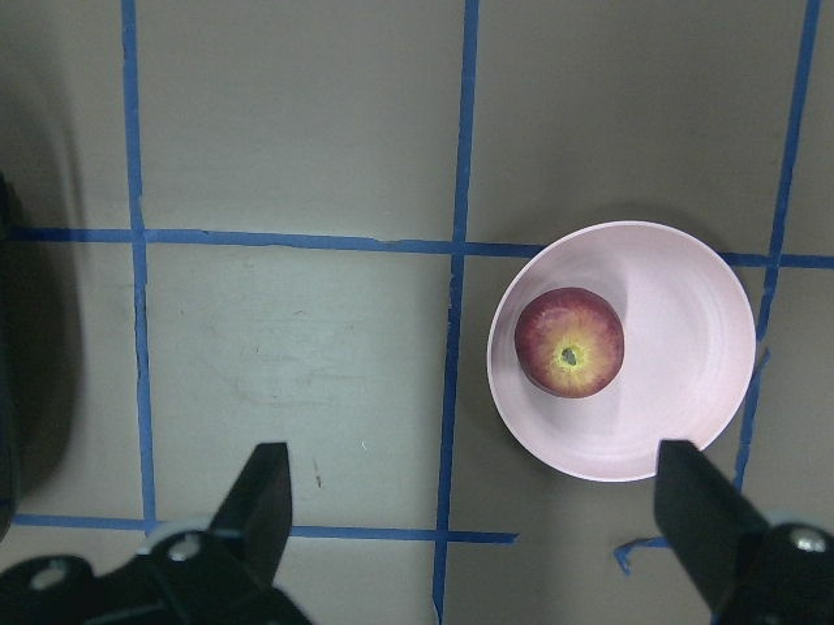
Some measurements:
distance gripper fingertips→the bowl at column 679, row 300?
(A) 0.751 meters
(B) 0.350 meters
Answer:
B
Sideways move to line up with the apple, please.
(A) 0.075 meters to the right
(B) 0.075 meters to the left
Answer:
A
Along the line the hand is pointing, how far ahead of the fingertips does the apple lie?
(A) 0.165 meters
(B) 0.114 meters
(C) 0.238 meters
Answer:
C
